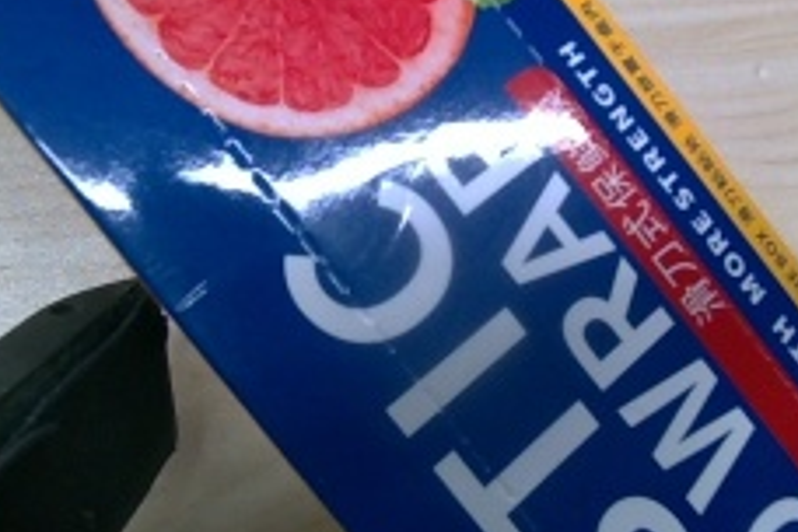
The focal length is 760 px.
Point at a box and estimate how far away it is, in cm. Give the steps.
Location: (460, 267)
Endpoints: (248, 412), (656, 81)
Apparent span = sqrt((656 - 248)^2 + (412 - 81)^2) = 525 px
Real span ≈ 4.5 cm
Depth = focal length * real span / apparent span = 760 * 4.5 / 525 = 6.5 cm
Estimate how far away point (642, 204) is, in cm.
7.0
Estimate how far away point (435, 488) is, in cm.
6.1
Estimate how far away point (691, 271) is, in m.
0.070
